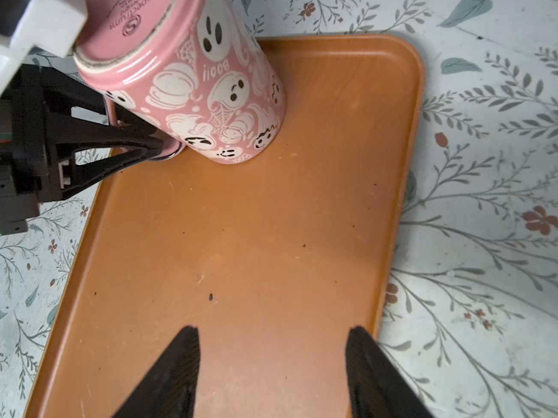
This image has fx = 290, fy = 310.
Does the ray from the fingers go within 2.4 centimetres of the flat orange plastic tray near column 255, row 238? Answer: No.
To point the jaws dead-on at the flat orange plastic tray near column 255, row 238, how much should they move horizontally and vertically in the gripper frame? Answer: Left: 1.2 centimetres; down: 4.8 centimetres.
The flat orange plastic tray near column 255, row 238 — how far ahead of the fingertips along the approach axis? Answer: Approximately 11.2 centimetres.
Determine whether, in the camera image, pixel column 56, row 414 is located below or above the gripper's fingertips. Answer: Below.
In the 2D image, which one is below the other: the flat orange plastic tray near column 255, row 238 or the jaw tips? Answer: The jaw tips.
